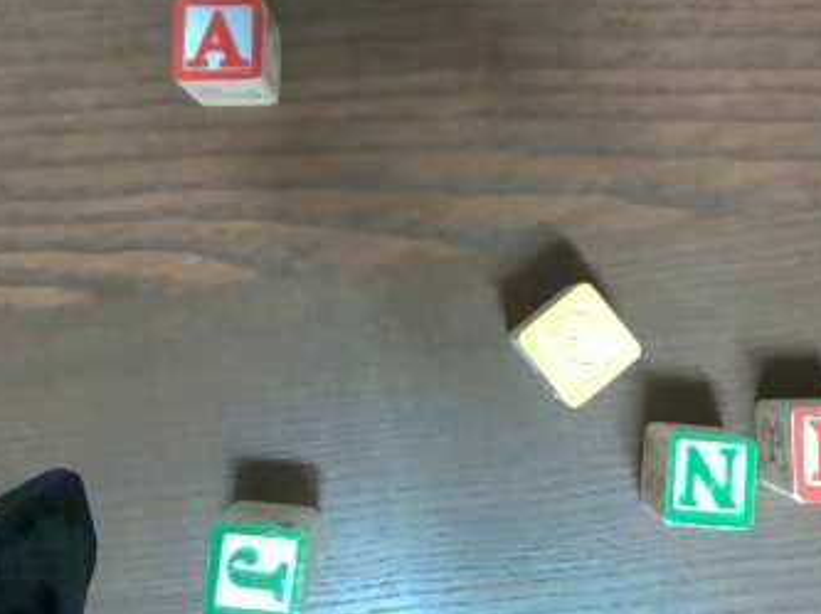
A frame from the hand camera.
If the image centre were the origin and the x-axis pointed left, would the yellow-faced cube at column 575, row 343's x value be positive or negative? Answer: negative
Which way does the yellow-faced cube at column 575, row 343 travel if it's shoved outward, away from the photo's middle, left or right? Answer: right
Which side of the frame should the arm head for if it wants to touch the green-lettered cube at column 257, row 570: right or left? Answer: left
